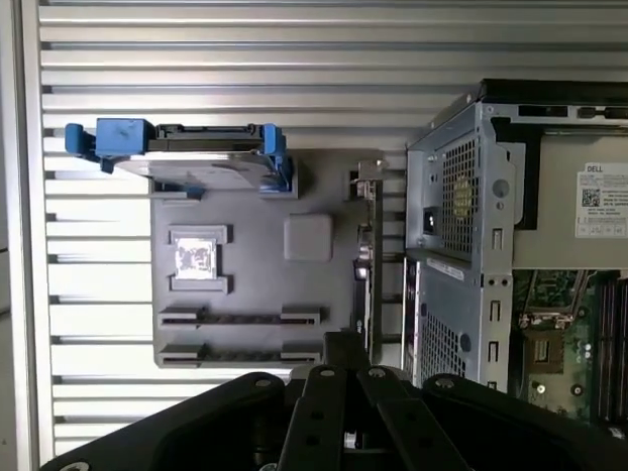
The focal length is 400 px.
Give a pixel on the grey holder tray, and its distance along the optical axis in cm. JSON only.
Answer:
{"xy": [254, 280], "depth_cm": 36.7}

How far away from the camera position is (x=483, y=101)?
0.209m

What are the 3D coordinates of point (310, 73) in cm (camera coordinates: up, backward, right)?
(15.0, -36.9, -0.3)

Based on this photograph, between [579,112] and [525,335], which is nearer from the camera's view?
[579,112]

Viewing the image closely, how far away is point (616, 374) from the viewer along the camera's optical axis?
0.368 metres

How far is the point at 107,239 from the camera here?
375 mm

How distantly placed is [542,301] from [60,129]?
48.0 cm

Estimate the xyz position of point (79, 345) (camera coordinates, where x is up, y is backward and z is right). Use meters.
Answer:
(-0.105, -0.378, -0.224)

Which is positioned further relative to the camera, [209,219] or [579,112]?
[209,219]

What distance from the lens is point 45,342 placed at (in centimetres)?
37.7

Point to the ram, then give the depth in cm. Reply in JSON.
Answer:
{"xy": [373, 258], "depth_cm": 29.7}

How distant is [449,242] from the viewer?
0.295 metres

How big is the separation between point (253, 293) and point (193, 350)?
0.074 meters

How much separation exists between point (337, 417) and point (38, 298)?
39.0cm

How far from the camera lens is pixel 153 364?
0.379 meters

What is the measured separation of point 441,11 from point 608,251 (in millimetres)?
264

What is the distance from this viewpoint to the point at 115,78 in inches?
14.48

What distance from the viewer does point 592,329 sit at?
37.0cm

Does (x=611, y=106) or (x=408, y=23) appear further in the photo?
(x=408, y=23)
